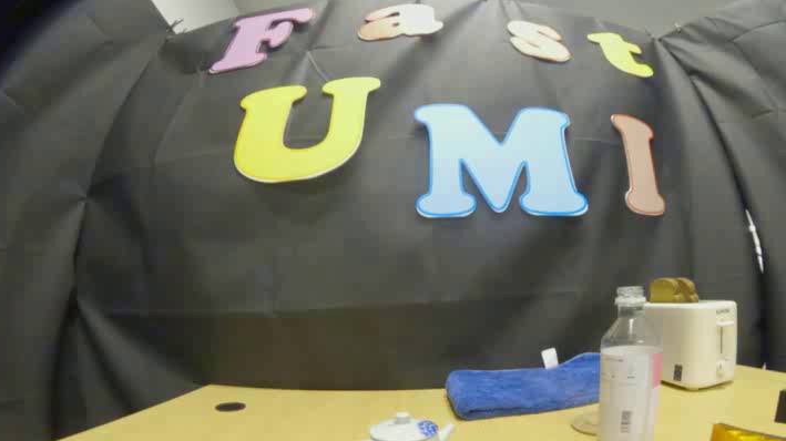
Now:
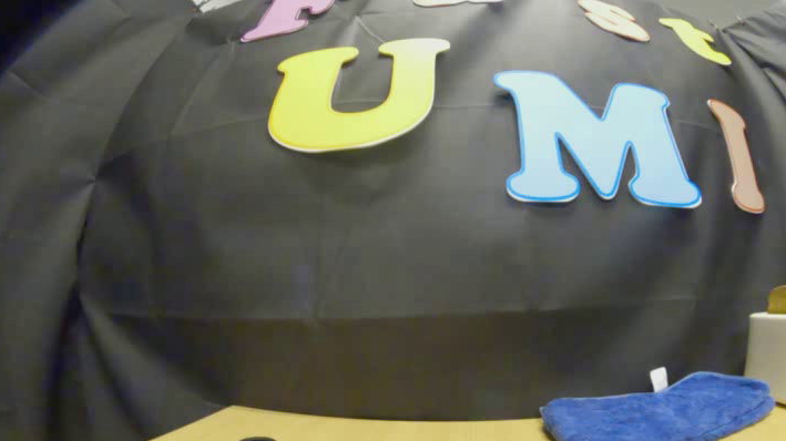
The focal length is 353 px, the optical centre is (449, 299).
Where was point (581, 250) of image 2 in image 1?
[477, 254]
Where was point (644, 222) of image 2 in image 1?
[535, 229]
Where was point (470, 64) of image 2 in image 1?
[399, 98]
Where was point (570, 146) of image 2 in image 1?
[471, 170]
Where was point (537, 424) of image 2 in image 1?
[443, 392]
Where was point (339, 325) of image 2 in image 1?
[291, 316]
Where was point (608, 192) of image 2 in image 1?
[500, 206]
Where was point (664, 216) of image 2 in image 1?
[554, 223]
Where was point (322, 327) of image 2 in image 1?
[278, 318]
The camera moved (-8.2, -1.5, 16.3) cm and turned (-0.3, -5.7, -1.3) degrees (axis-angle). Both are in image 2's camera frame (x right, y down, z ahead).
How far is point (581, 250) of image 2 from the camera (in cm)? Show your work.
Match in image 1: (477, 254)
Lens distortion: too large to triangulate
Depth ≈ 53.2 cm
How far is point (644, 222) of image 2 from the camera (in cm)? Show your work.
Match in image 1: (535, 229)
Lens distortion: too large to triangulate
Depth ≈ 52.9 cm
